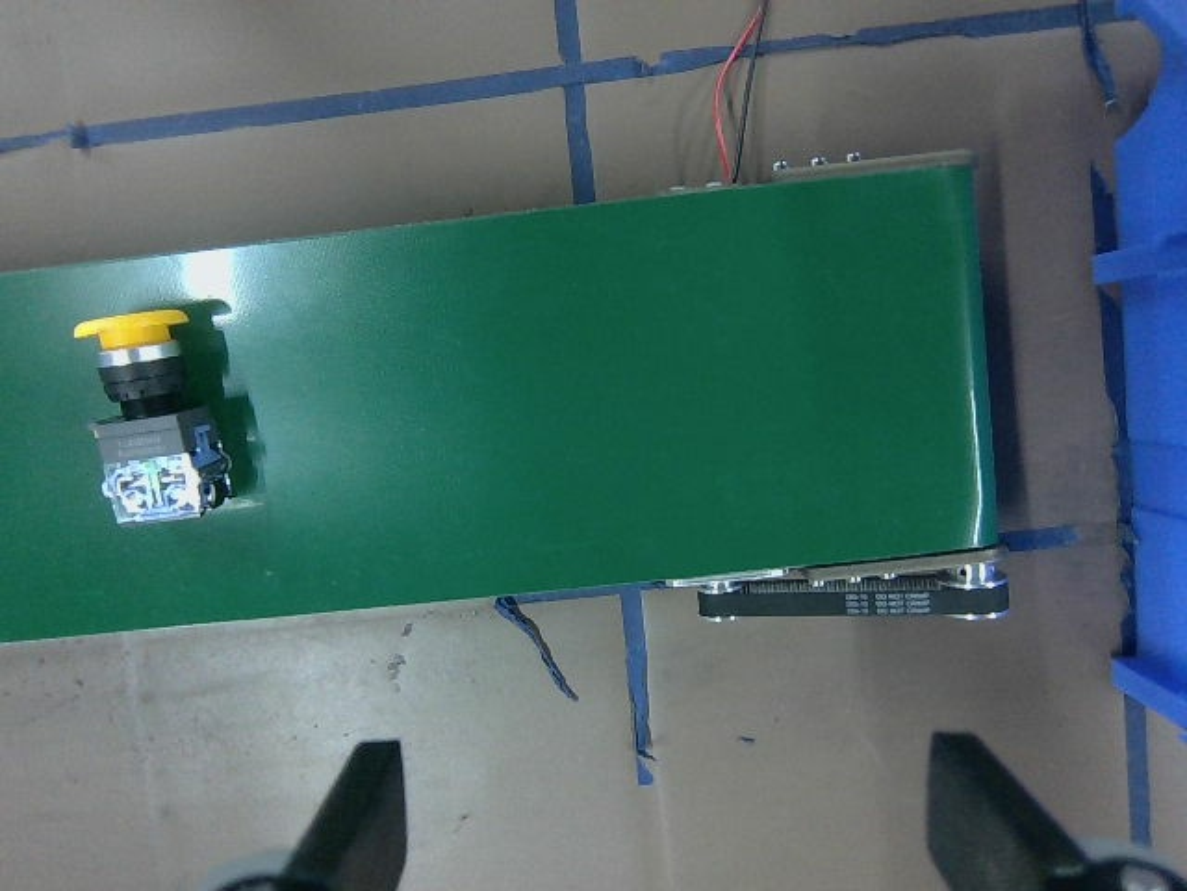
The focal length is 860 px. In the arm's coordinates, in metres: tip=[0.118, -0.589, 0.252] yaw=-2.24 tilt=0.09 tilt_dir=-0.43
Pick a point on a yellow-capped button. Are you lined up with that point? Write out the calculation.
Yellow-capped button: at (138, 329)
Spot straight below the gripper: (640, 581)
Gap right in the image ≈ -0.191 m
Gap up in the image ≈ 0.104 m
Image right, in the arm's axes = (cos(yaw), sin(yaw)) = (cos(-2.24), sin(-2.24)) = (-0.620, -0.784)
Image up, in the arm's axes = (-sin(yaw), cos(yaw)) = (0.784, -0.620)
Move = gap right · image right + gap up · image up = -0.191 · (-0.620, -0.784) + 0.104 · (0.784, -0.620) = (0.200, 0.085) m
Target = tip + move = (0.118, -0.589) + (0.200, 0.085) = (0.318, -0.504) m
Distance to move = √(0.200² + 0.085²) = 0.217 m
Lined up (within 0.02 m)? 0.217 ≥ 0.02, so no
